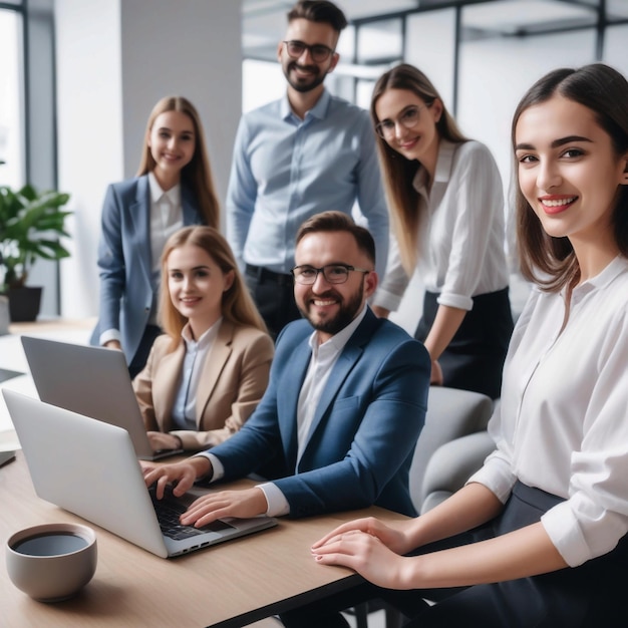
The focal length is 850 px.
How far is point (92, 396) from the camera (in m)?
1.768
